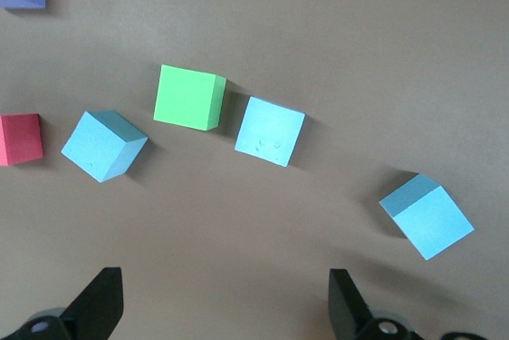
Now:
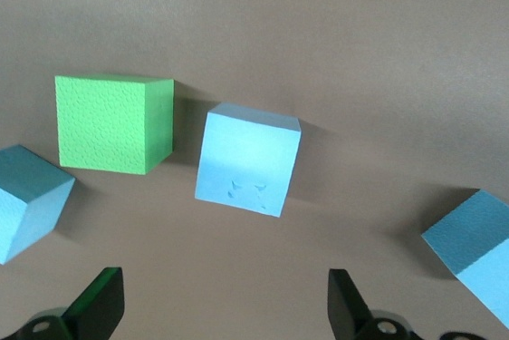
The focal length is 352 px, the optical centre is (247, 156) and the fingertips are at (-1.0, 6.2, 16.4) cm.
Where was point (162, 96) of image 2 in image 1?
[220, 86]
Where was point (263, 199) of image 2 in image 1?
[277, 154]
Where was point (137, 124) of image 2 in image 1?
[207, 98]
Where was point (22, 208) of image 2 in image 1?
[122, 145]
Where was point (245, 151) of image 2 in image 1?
[270, 122]
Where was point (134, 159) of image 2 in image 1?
[201, 119]
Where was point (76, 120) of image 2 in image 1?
[171, 91]
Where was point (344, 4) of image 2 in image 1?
[340, 43]
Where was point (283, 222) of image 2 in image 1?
[286, 178]
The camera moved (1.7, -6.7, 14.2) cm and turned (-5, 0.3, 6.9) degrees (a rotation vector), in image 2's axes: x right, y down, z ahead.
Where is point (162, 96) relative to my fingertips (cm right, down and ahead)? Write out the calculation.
Match in image 1: (220, 86)
Lens distortion: small
Without the rotation = (220, 86) rotated by (5, -0.3, -6.9) degrees = (207, 57)
Parallax in x = 207 - 162 = 45 px
Pixels from centre = 207 - 247 = -40 px
Depth = (focal length * move right - pixels from centre * move ahead) / parallax = (352 * 1.7 - (-40) * 14.2) / 45 = (598.4 - (-568)) / 45 = 1166.4 / 45 = 25.9 cm
Right of the camera = (x - centre x) * depth / focal length = (162 - 247) * 25.9 / 352 = -6.3 cm
Down from the camera = (y - centre y) * depth / focal length = (96 - 156) * 25.9 / 352 = -4.4 cm
From the fingertips = (right, down, depth) - fingertips = (-6.3, -4.4, 25.9) - (-1.0, 6.2, 16.4) = (-5.3, -10.6, 9.5) cm
Between the fingers? no
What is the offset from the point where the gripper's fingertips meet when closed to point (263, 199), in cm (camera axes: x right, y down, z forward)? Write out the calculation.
Match in image 1: (277, 154)
Lens distortion: small
Without the rotation = (277, 154) rotated by (5, -0.3, -6.9) degrees = (273, 120)
Parallax in y = 120 - 199 = -79 px
Pixels from centre = 120 - 156 = -36 px
Depth = (focal length * move down - pixels from centre * move ahead) / parallax = (352 * (-6.7) - (-36) * 14.2) / (-79) = (-2358.4 - (-511.2)) / (-79) = -1847.2 / (-79) = 23.4 cm
Right of the camera = (x - centre x) * depth / focal length = (263 - 247) * 23.4 / 352 = 1.1 cm
Down from the camera = (y - centre y) * depth / focal length = (199 - 156) * 23.4 / 352 = 2.9 cm
From the fingertips = (right, down, depth) - fingertips = (1.1, 2.9, 23.4) - (-1.0, 6.2, 16.4) = (2.1, -3.3, 7.0) cm
Between the fingers? no
